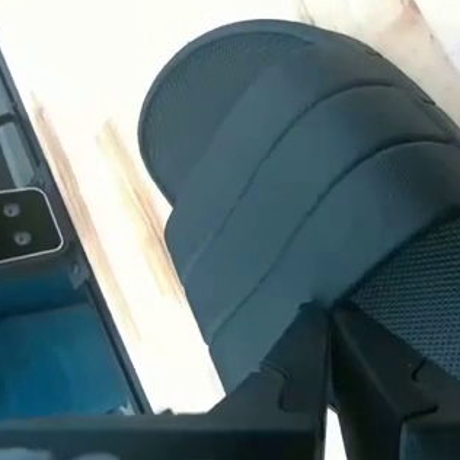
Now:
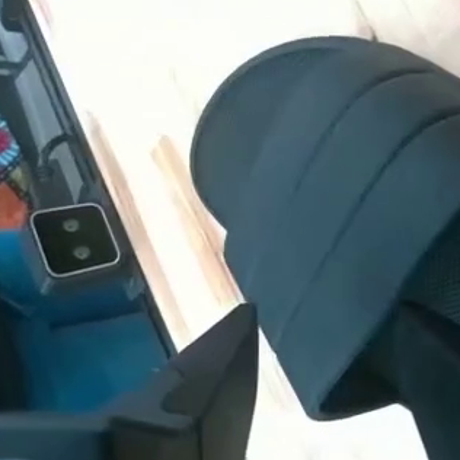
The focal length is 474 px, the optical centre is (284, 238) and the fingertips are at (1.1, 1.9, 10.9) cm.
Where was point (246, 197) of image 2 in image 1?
[196, 184]
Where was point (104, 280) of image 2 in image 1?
[46, 267]
